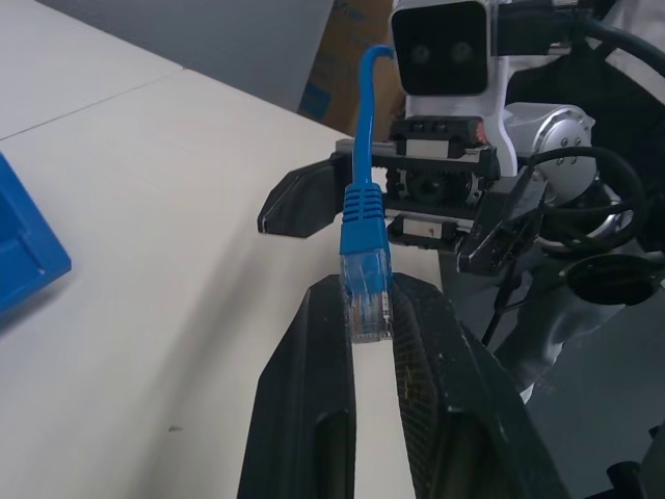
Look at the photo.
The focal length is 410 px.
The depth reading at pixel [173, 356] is 22 cm.
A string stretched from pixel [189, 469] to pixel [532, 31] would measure 23 cm.
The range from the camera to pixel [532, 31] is 16 cm.
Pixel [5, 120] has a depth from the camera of 32 cm.
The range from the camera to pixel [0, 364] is 19 cm.
